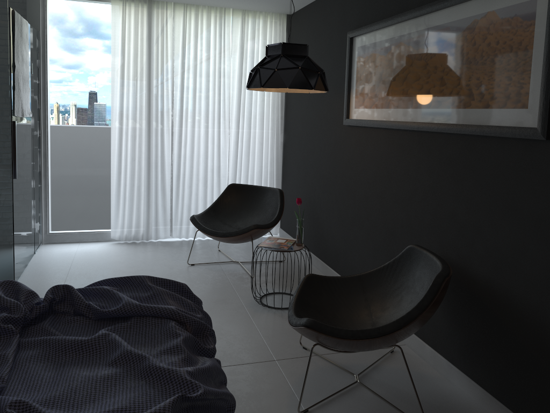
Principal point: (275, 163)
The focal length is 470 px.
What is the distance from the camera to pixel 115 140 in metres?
4.87

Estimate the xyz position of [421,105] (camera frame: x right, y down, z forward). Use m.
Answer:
(0.87, -0.35, 2.82)

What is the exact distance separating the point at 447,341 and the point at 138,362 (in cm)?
175

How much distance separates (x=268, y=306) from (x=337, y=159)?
1325 mm

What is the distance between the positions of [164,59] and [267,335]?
3.10 meters

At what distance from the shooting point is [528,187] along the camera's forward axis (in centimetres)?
207

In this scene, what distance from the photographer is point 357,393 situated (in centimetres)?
242

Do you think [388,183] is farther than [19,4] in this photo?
No

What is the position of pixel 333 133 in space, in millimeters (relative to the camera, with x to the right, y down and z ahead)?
(502, -260, 4051)

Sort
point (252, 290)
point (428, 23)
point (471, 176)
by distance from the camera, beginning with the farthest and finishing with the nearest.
1. point (252, 290)
2. point (428, 23)
3. point (471, 176)

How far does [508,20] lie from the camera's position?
7.12 feet

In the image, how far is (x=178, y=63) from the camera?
195 inches

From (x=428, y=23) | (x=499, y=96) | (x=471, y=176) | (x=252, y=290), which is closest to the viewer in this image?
(x=499, y=96)

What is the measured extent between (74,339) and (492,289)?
185 centimetres

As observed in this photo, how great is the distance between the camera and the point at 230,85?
16.8ft

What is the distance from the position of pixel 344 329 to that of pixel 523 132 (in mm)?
1174

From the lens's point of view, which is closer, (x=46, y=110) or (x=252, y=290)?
(x=252, y=290)

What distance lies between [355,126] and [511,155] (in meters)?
1.59

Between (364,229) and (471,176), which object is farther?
(364,229)

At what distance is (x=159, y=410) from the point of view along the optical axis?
127 centimetres

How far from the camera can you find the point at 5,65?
3.49 metres

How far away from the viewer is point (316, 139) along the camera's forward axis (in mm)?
4422

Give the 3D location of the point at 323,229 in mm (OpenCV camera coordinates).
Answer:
(435, 588, 4249)
